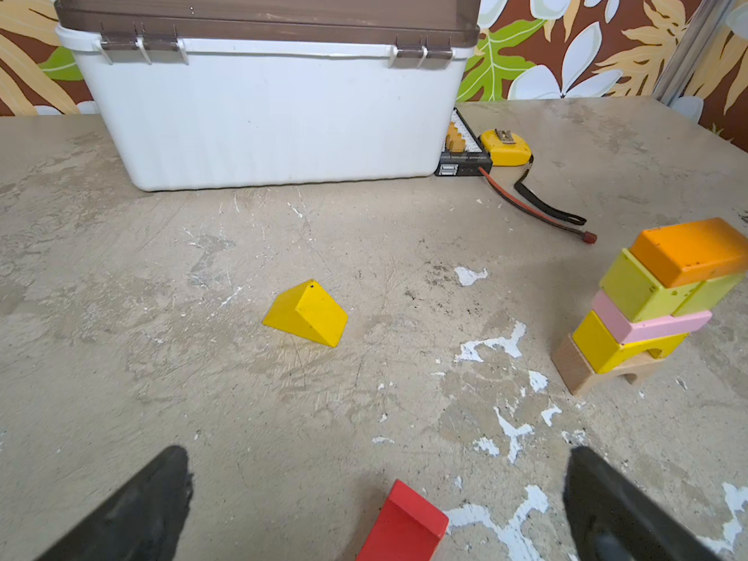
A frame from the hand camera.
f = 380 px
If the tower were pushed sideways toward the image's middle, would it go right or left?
left
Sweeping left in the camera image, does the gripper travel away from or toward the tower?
away from
